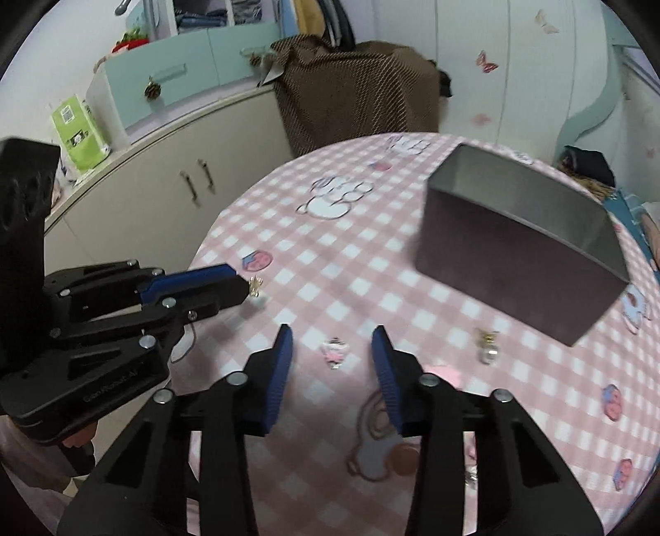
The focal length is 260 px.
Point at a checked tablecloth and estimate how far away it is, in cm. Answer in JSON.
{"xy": [330, 256], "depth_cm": 19.3}
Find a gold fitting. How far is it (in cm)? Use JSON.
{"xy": [256, 286], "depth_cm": 15.0}
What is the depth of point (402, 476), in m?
0.09
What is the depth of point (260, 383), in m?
0.08
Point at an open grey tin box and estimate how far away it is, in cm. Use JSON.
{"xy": [515, 251], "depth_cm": 11.0}
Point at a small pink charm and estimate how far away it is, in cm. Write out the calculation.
Pixel: (335, 351)
Opposite edges: (322, 344), (344, 360)
Span in pixels = sqrt((344 - 322)^2 + (360 - 344)^2) = 27 px
Actual span: about 1.6 cm
Distance = focal length * actual span / span in pixels = 260 * 1.6 / 27 = 15.4 cm
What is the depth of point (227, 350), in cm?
14.5
